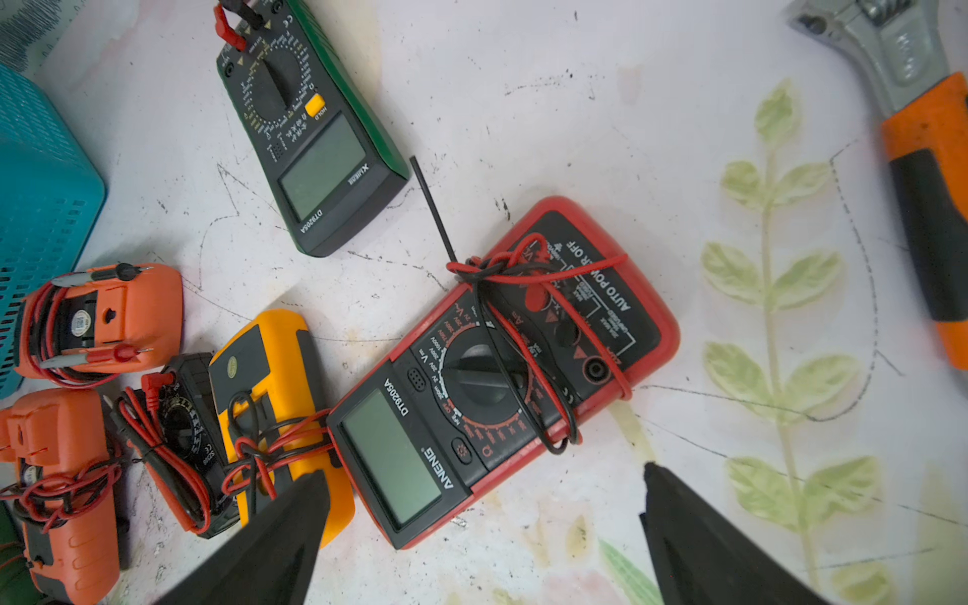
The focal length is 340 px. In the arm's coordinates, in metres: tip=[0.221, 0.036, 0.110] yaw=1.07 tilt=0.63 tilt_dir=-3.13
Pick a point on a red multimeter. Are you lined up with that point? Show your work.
Red multimeter: pixel (498, 366)
Where the gripper would land if lowered straight down: (526, 428)
Error right in the image ≈ -0.013 m
Error up in the image ≈ 0.025 m
Image right, in the arm's axes = (cos(yaw), sin(yaw)) = (cos(1.07), sin(1.07)) = (0.480, 0.877)
Image up, in the arm's axes = (-sin(yaw), cos(yaw)) = (-0.877, 0.480)
Move = error right × image right + error up × image up = -0.013 × (0.480, 0.877) + 0.025 × (-0.877, 0.480) = (-0.028, 0.001) m
Goal = tip + move = (0.221, 0.036) + (-0.028, 0.001) = (0.193, 0.037) m
Distance to move = √((-0.028)² + 0.001²) = 0.028 m
Lined up (within 0.02 m)? 0.028 ≥ 0.02, so no
